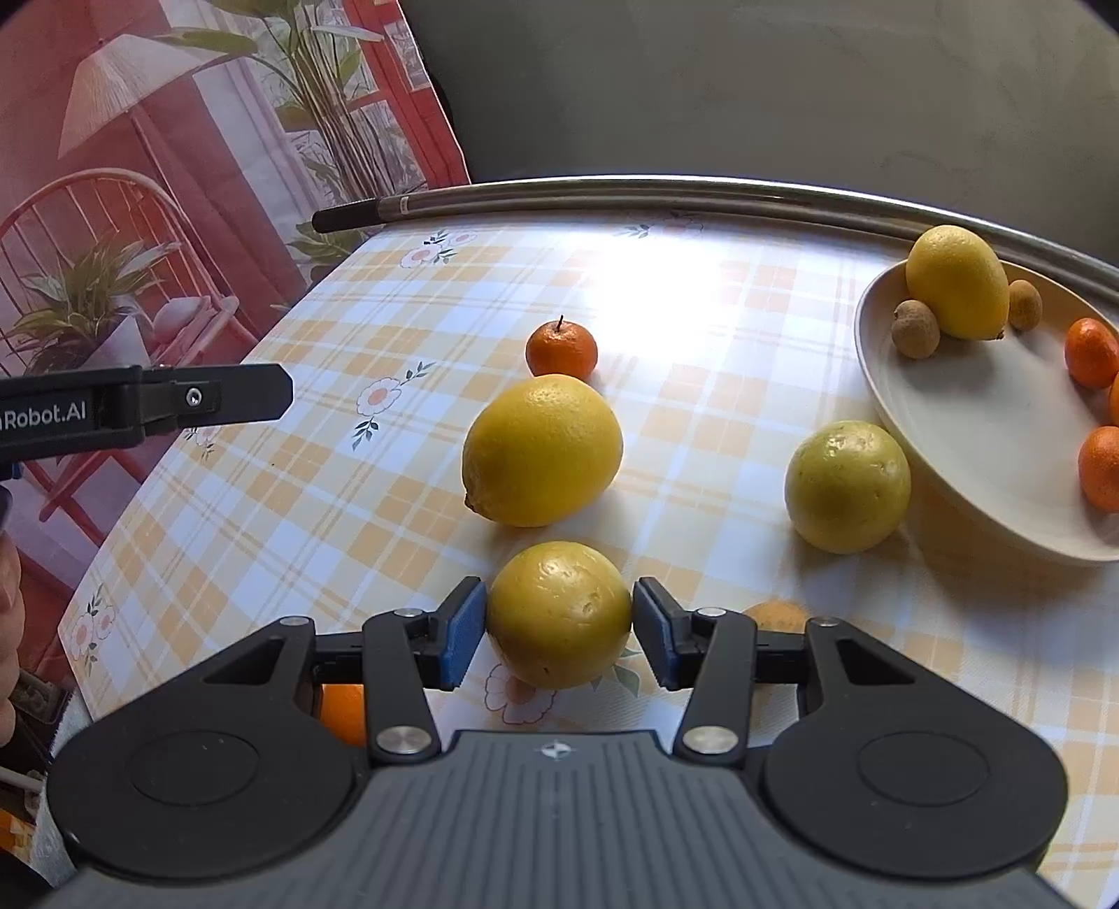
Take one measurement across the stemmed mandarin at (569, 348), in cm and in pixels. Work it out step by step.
Physical span ≈ 3.5 cm
Endpoints: (526, 344), (598, 351)
Span in pixels = √((598 - 526)² + (351 - 344)²) = 72 px
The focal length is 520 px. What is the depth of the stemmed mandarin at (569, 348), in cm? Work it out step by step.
Distance = focal length · physical span / span in pixels = 520 · 3.5 / 72 = 25.3 cm
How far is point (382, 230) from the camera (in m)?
0.487
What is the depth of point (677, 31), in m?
0.908
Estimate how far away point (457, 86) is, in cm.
126.9
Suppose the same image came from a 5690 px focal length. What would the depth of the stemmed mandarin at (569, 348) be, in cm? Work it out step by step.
Distance = focal length · physical span / span in pixels = 5690 · 3.5 / 72 = 276.6 cm
